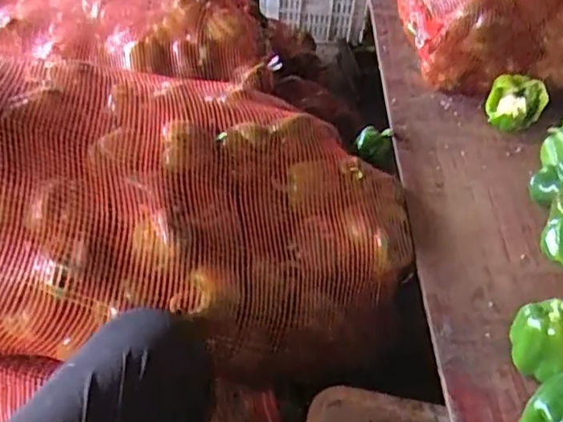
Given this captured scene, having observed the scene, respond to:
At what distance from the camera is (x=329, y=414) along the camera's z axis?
63.5 cm

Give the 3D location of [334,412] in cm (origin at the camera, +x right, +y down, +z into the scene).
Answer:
(5.7, 21.9, 63.5)

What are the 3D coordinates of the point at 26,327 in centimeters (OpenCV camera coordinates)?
(-26.4, 12.1, 60.9)

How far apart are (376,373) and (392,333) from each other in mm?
51

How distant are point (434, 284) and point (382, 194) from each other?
0.13 meters

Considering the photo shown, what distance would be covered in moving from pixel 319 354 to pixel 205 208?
215 mm

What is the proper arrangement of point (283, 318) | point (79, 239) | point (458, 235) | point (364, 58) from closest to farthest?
point (79, 239), point (283, 318), point (458, 235), point (364, 58)

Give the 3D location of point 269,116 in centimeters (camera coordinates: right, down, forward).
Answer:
(-1.6, -12.7, 79.7)

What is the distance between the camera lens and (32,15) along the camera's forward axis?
3.762 feet

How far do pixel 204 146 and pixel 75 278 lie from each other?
221mm

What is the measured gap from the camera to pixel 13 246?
1.934 feet

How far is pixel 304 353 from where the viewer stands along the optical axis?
678mm

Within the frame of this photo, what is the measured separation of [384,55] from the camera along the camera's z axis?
1.07m

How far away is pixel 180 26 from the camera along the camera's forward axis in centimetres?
107.8

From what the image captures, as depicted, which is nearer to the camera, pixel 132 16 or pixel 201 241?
pixel 201 241

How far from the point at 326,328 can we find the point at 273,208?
0.16m

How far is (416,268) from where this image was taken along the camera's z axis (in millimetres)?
712

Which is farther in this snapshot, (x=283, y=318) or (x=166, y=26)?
(x=166, y=26)

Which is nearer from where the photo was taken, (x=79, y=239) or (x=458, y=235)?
(x=79, y=239)

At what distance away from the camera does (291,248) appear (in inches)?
27.46

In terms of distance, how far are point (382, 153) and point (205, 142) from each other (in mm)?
319

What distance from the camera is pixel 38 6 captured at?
1130 mm

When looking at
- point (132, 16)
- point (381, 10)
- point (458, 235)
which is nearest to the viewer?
point (458, 235)
